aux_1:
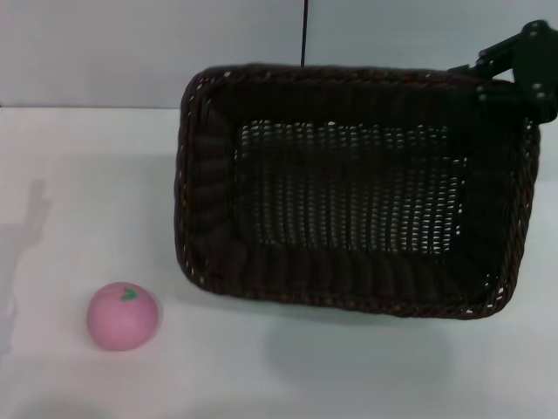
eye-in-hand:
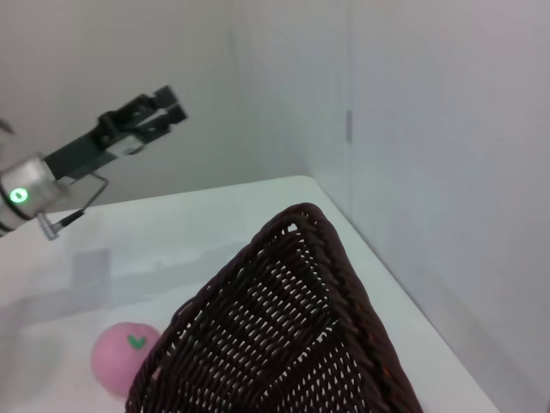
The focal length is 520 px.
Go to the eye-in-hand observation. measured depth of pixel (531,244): 41.3 cm
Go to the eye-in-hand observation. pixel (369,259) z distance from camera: 72.4 cm
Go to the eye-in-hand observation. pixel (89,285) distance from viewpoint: 71.4 cm
